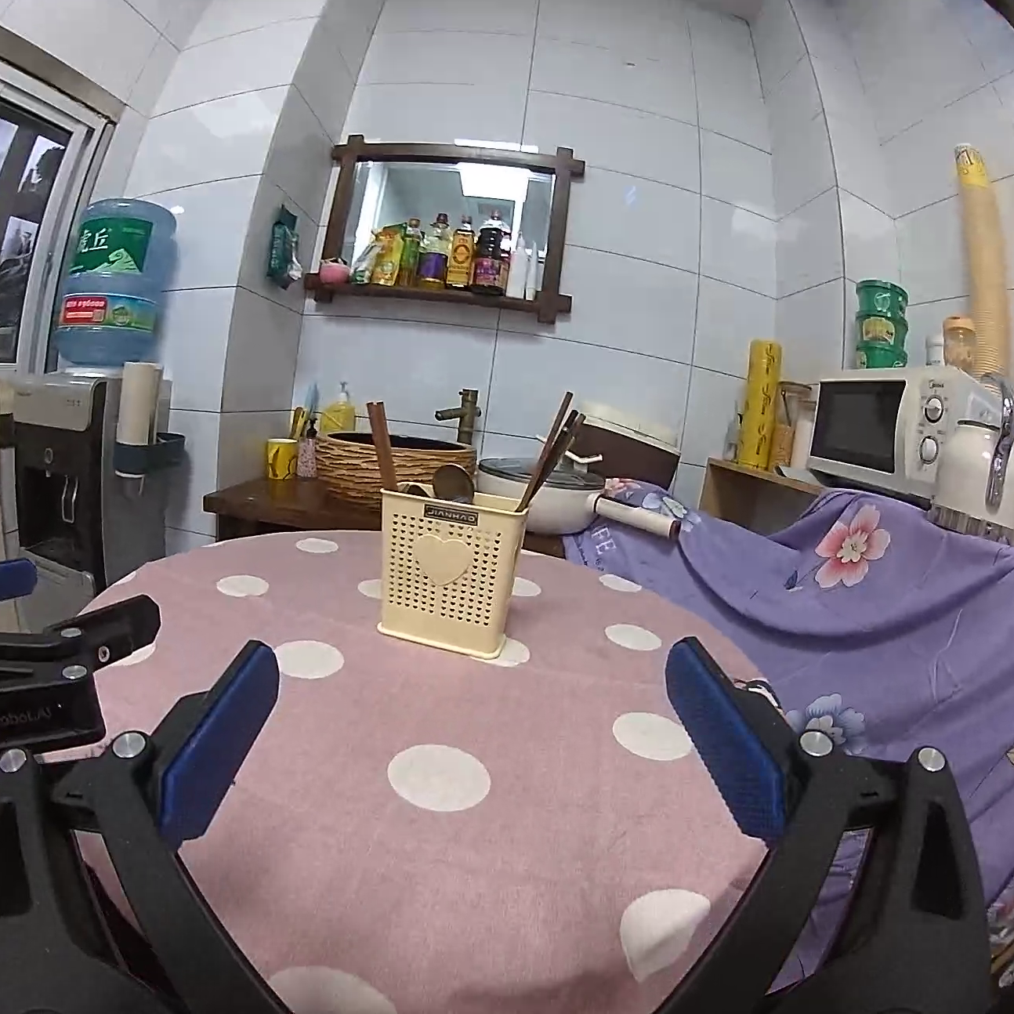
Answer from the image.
To pick up the cream heart-pattern utensil holder at (x=447, y=581), how wide is it across?
13.2 cm.
From the camera's point of view, which is nearer: the microwave or the cream heart-pattern utensil holder at (x=447, y=581)?
The cream heart-pattern utensil holder.
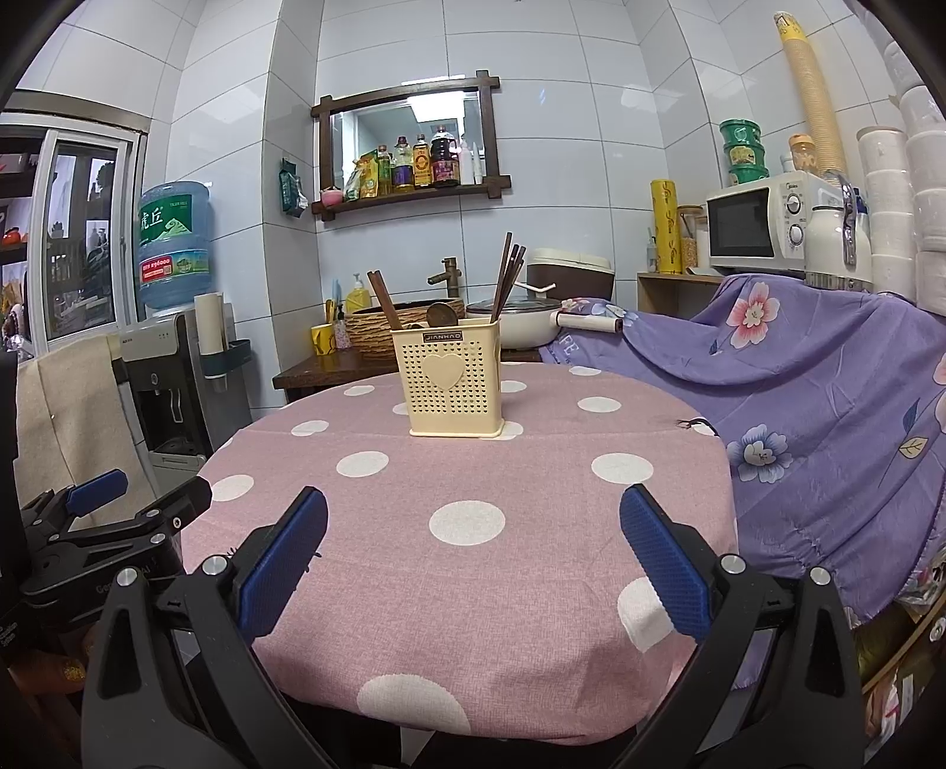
To pick up the cream perforated utensil holder, how wide is it across?
13.5 cm.
From the camera's point of view, which is nearer: the microwave or the cream perforated utensil holder?
The cream perforated utensil holder.
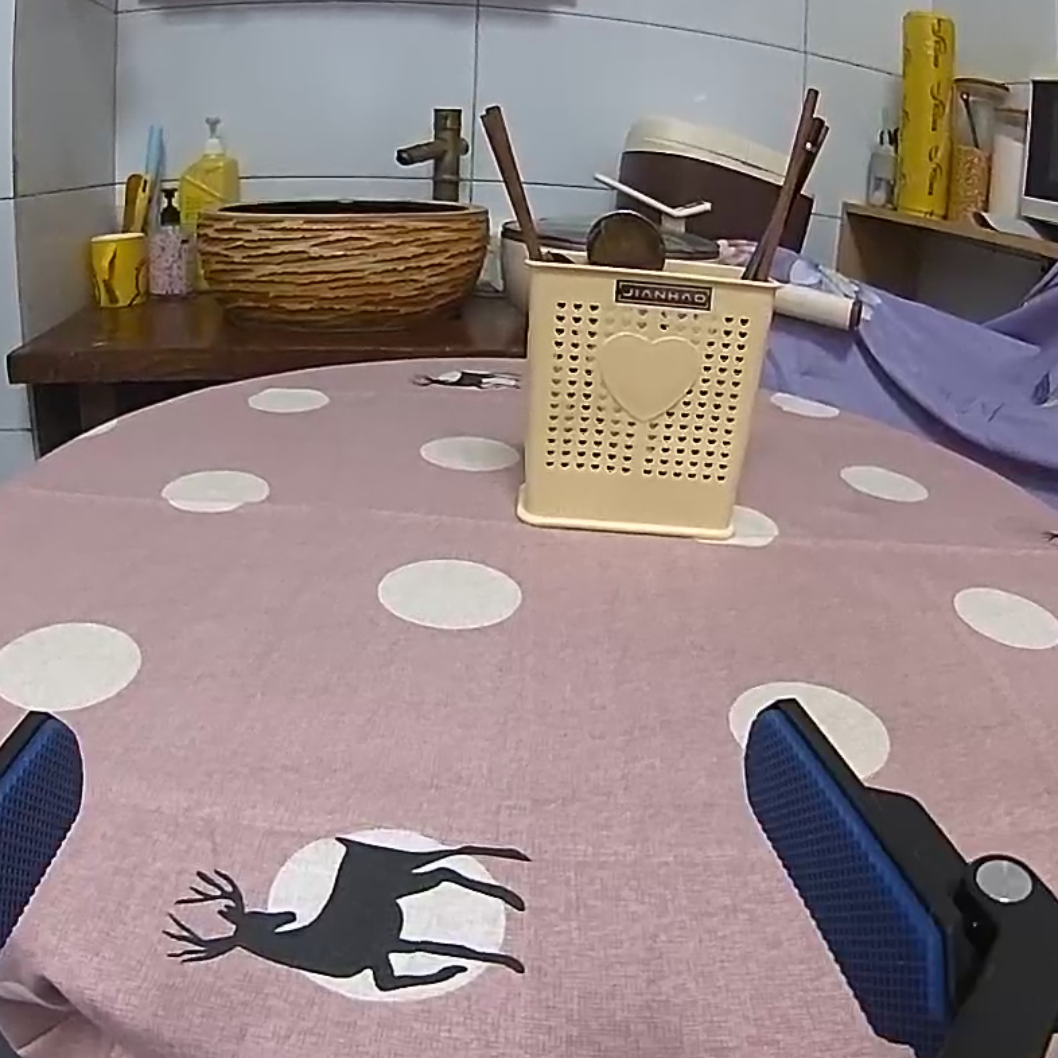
To pick up the woven basin, how wide is it across?
14.7 cm.
From the camera's point of view, which is nearer: the cream perforated utensil holder or the woven basin?
The cream perforated utensil holder.
